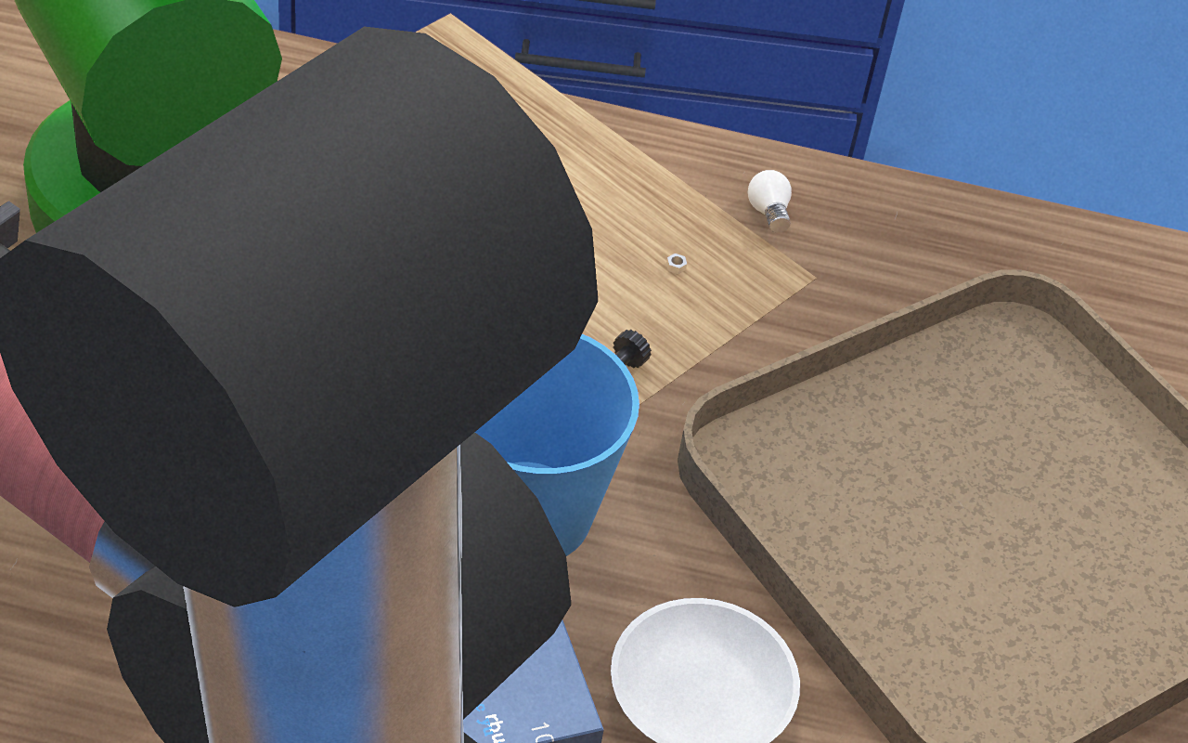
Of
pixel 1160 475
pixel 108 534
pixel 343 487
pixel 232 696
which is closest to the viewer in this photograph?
pixel 343 487

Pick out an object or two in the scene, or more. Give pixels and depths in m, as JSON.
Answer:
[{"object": "bowl", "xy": [704, 674], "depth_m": 0.912}, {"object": "nut", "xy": [677, 260], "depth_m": 1.091}]

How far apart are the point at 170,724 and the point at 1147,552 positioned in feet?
1.745

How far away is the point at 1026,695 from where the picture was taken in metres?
0.923

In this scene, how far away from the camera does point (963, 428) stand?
102.9cm

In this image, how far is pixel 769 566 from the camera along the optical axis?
0.942m

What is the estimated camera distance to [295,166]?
452 millimetres

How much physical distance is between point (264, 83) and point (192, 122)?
0.129 feet

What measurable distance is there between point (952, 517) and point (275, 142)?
0.599 m

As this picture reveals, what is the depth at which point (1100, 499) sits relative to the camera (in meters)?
1.006

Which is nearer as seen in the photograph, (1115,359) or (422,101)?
(422,101)

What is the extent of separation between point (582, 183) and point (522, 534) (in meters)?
0.526

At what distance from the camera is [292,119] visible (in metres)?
0.462

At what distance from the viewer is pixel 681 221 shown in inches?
43.90

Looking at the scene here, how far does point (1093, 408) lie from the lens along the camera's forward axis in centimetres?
104.7

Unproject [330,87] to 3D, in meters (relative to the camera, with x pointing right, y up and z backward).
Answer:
(-0.061, 0.066, -0.472)

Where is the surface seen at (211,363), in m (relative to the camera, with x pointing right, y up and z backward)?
(-0.079, 0.002, -0.420)

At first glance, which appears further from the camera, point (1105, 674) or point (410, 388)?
point (1105, 674)
